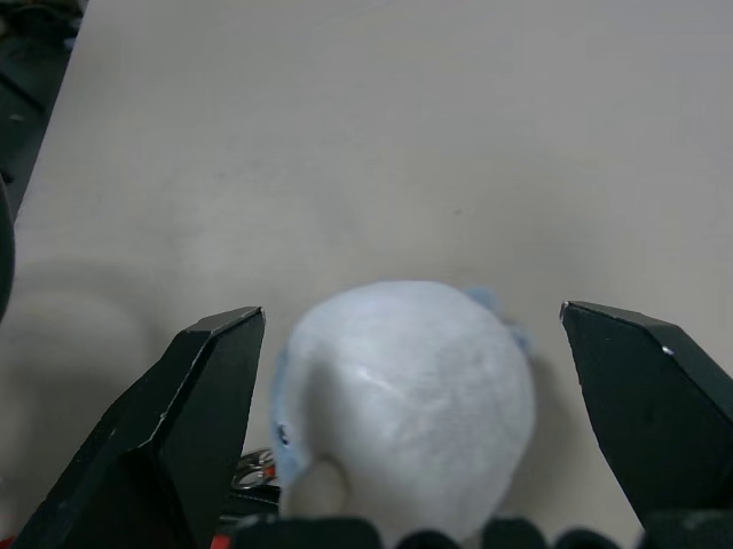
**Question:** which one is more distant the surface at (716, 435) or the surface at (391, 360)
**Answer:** surface at (391, 360)

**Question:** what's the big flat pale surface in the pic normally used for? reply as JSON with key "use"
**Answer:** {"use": "putting things on and working at"}

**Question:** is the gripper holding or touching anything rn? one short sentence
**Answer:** It doesn't look like it's holding anything, the jaws are open on either side of a soft white and pale blue object.

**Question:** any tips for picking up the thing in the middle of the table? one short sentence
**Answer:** It looks soft, so close the jaws gently around its sides until it's snug, then lift.

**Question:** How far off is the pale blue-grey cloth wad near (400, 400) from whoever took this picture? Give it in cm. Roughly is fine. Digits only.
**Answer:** 11

